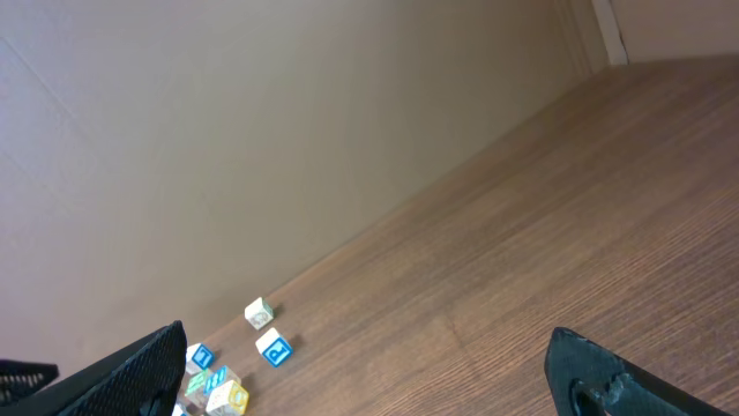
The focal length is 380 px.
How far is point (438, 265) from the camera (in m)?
0.44
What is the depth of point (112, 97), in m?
0.52
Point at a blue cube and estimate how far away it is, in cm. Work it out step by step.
Location: (274, 348)
Edges: (262, 336), (286, 359)
Size in pixels = √((286 − 262)² + (359 − 336)²) = 33 px
True size ≈ 4.1 cm
Depth = focal length × true size / size in pixels = 380 × 4.1 / 33 = 47.2 cm
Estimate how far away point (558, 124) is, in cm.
56.9
